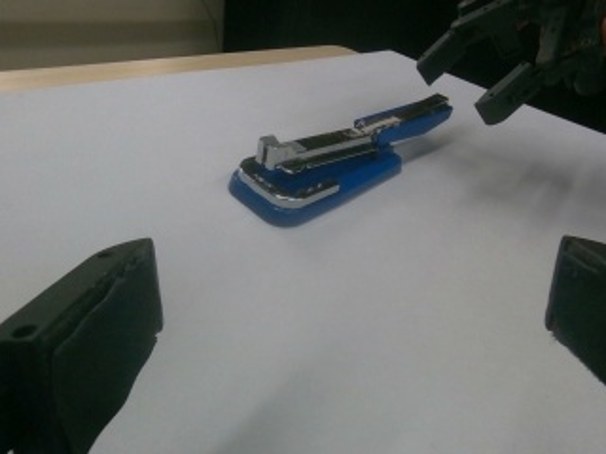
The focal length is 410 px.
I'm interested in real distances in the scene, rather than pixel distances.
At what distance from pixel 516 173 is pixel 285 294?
0.865ft

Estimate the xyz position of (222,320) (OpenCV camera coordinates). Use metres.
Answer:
(-0.034, 0.040, 0.175)

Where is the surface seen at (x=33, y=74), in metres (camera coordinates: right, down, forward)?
(-0.241, -0.137, 0.367)

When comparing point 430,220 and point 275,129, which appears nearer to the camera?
point 430,220

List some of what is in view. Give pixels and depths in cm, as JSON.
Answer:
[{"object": "stapler", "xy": [326, 174], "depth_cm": 26.0}]

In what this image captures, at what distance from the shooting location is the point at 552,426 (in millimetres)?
163

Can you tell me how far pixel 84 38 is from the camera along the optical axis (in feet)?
4.323

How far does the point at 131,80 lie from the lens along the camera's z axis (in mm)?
359

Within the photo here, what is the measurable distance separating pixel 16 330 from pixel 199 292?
129 millimetres

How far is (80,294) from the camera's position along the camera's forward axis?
0.066 m

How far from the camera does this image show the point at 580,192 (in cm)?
34.9

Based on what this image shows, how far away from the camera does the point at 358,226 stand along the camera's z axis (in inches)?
9.80

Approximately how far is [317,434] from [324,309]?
5.9 cm

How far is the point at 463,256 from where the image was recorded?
0.244 metres

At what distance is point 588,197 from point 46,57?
1.490 m

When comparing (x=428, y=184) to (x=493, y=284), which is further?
(x=428, y=184)

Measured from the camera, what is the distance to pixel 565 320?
0.281 ft

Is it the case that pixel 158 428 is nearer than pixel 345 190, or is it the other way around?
pixel 158 428
